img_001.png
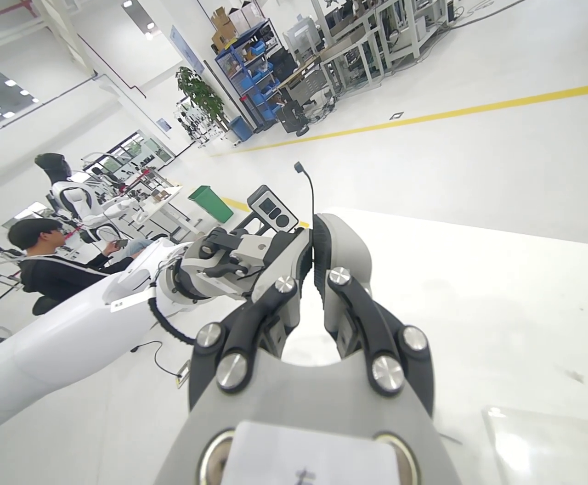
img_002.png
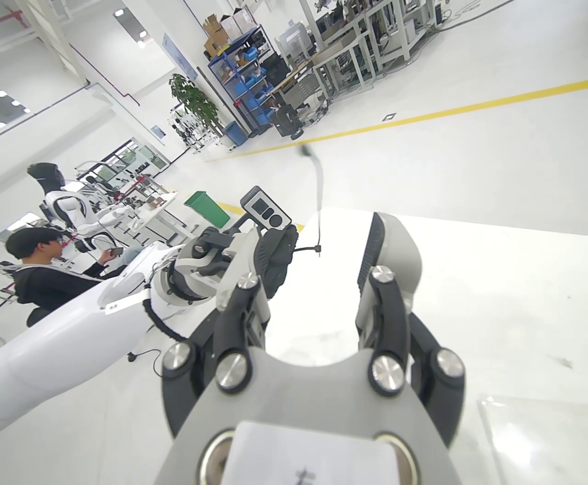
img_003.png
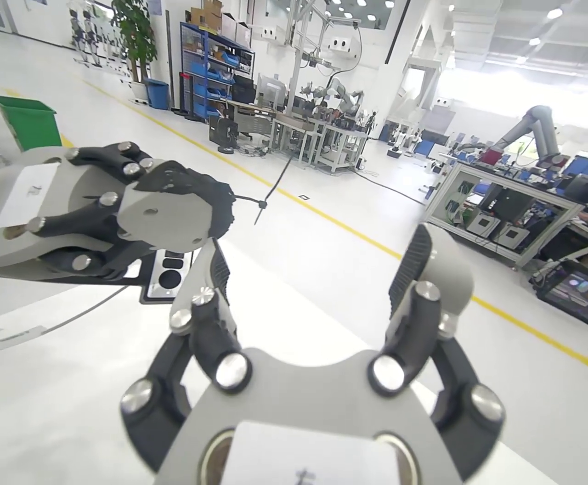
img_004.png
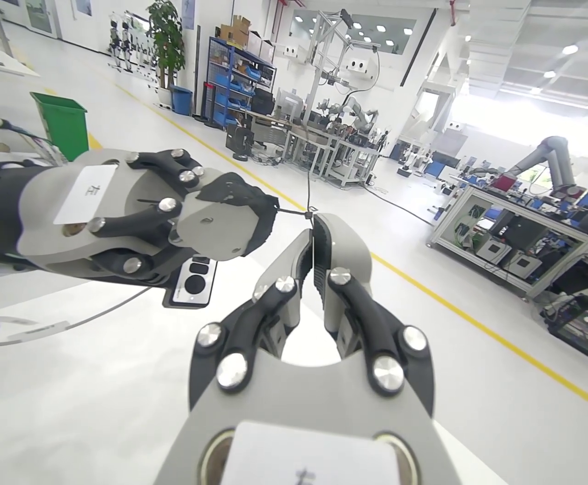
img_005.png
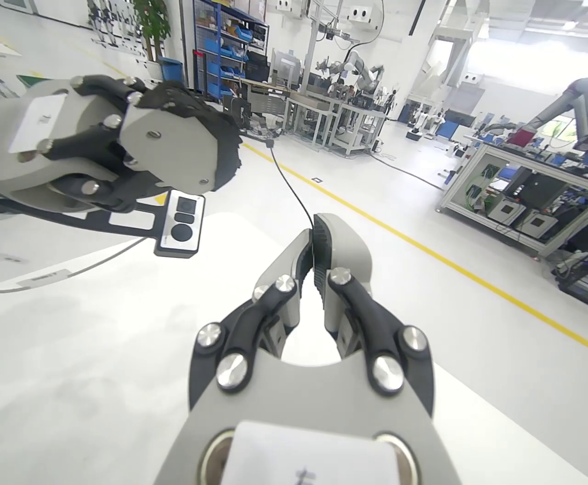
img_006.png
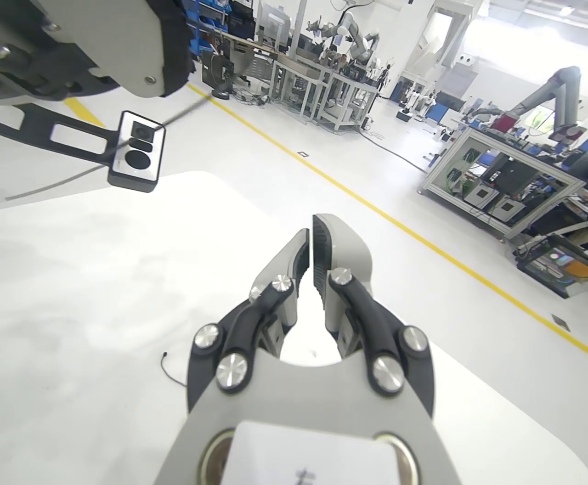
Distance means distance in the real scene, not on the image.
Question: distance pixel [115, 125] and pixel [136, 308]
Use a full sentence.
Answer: The segment joining pixel [115, 125] and pixel [136, 308] has a length of 2.19 m.

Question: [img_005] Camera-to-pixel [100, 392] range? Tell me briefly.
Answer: Pixel [100, 392] has a depth from the camera of 0.26 m.

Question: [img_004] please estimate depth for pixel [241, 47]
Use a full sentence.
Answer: Seen from the camera, pixel [241, 47] lies at a depth of 3.85 m.

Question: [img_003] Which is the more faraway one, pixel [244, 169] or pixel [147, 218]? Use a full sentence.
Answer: Ranking pixel [244, 169] and pixel [147, 218] by depth, the farther comes out as pixel [244, 169].

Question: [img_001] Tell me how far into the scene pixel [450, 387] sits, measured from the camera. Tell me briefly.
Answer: Looking through the camera, pixel [450, 387] is about 0.26 m away.

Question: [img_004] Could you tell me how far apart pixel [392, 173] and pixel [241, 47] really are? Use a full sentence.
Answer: Pixel [241, 47] lies at a distance from pixel [392, 173] of about 4.65 m.

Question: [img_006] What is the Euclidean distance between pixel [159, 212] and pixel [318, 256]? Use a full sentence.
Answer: The direct distance between pixel [159, 212] and pixel [318, 256] works out to 0.46 m.

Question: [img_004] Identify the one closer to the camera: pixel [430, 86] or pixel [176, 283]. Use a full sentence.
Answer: Between pixel [430, 86] and pixel [176, 283], the one closer to the camera is pixel [176, 283].

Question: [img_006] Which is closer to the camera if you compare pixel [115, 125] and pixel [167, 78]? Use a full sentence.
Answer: Of pixel [167, 78] and pixel [115, 125], the one nearer the lens is pixel [167, 78].

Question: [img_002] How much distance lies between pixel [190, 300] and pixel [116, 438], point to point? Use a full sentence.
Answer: The actual distance between pixel [190, 300] and pixel [116, 438] is close to 2.01 m.

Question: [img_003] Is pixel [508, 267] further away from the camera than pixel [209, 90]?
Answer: no

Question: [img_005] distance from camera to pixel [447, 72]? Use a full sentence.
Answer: Relative to the camera, pixel [447, 72] sits at a depth of 4.79 m.

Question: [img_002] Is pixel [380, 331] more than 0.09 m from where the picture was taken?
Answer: no

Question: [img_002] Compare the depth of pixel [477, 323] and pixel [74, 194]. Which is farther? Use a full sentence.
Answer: Of pixel [477, 323] and pixel [74, 194], the camera is farther from pixel [74, 194].

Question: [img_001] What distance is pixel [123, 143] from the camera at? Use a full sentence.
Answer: The distance from the camera to pixel [123, 143] comes out to 4.93 m.

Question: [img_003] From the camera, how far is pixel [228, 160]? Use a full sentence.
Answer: Seen from the camera, pixel [228, 160] lies at a depth of 3.04 m.

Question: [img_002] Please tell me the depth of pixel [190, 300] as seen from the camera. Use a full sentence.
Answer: Seen from the camera, pixel [190, 300] lies at a depth of 0.23 m.

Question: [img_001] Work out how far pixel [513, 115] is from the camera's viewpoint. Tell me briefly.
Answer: From the lens, pixel [513, 115] is about 1.43 m away.

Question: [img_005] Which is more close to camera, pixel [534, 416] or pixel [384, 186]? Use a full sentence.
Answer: Between pixel [534, 416] and pixel [384, 186], the one more in the foreground is pixel [534, 416].

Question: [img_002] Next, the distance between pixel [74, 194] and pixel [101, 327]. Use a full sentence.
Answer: The vector from pixel [74, 194] to pixel [101, 327] has a length of 2.60 m.

